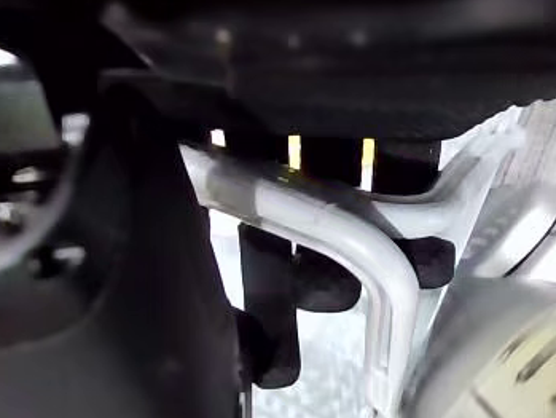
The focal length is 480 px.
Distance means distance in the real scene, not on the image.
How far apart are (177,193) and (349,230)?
0.029m

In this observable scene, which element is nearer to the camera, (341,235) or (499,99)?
(499,99)

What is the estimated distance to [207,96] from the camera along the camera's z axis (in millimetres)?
60

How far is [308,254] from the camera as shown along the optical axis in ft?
0.338

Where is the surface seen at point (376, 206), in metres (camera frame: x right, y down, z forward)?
(0.018, 0.000, 0.086)

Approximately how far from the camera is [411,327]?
0.299 feet

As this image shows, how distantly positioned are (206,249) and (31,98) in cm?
3.0

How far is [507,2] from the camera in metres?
0.044

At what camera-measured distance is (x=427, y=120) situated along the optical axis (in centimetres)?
6.4

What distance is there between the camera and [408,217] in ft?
0.289

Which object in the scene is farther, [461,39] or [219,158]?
[219,158]

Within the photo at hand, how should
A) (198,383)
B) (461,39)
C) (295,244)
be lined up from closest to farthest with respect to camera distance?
(461,39) → (198,383) → (295,244)

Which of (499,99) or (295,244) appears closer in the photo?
(499,99)

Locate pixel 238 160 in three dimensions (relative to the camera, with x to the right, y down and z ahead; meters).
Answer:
(-0.006, -0.008, 0.080)

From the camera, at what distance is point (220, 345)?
0.076 meters

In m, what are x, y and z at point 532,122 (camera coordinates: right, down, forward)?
(0.323, -0.111, 0.571)

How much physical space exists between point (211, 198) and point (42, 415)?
37 millimetres

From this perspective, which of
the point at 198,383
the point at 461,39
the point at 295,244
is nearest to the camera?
the point at 461,39

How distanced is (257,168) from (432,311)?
0.216 ft

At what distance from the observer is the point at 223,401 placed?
7.9 centimetres

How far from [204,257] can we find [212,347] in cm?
1.4

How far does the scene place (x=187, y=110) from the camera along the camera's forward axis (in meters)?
0.062

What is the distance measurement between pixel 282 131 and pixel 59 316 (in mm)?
36
